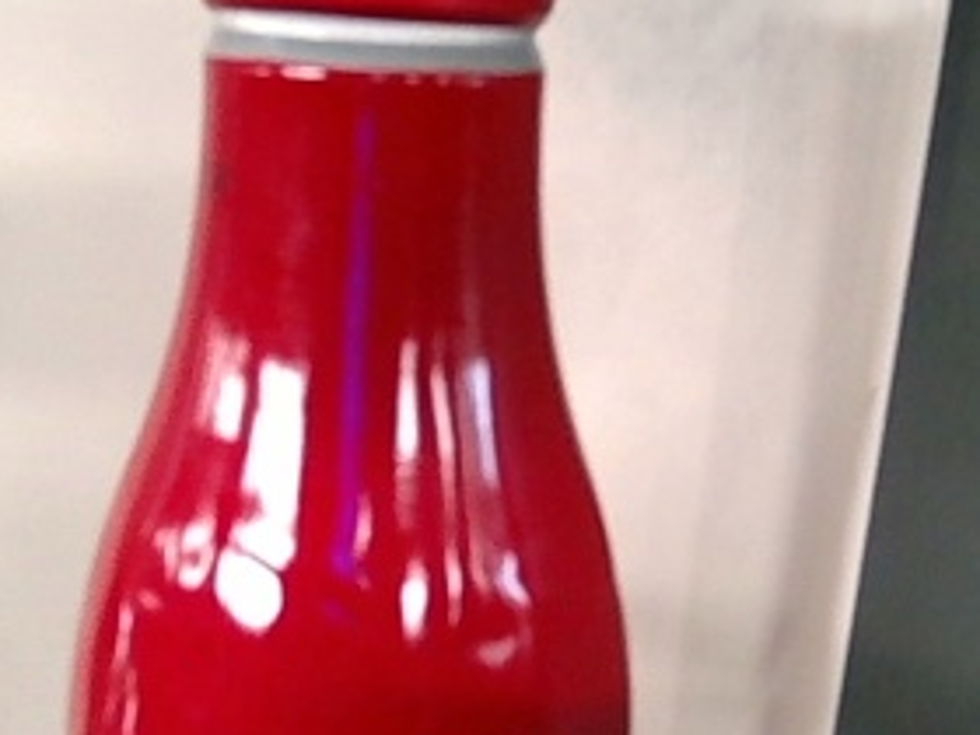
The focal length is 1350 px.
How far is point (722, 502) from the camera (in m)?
0.216
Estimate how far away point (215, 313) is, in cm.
10.8
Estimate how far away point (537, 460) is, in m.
0.110
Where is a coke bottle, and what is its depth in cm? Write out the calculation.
Position in the image: (358, 565)
Edge pixels: (124, 488), (593, 488)
Size in the image = 593 − 124 = 469 px
Actual size ≈ 3.9 cm
Distance from the camera = focal length × actual size / size in the image = 1350 × 3.9 / 469 = 11.2 cm
